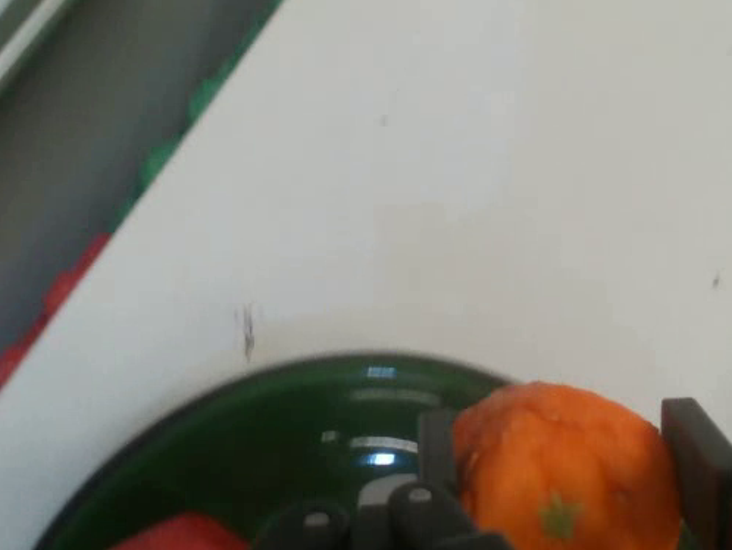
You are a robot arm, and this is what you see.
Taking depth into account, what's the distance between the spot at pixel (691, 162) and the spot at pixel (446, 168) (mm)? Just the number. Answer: 88
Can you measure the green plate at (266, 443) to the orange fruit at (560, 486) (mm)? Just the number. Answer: 138
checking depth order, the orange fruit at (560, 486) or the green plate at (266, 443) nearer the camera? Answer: orange fruit
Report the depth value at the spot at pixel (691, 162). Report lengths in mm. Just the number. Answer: 319
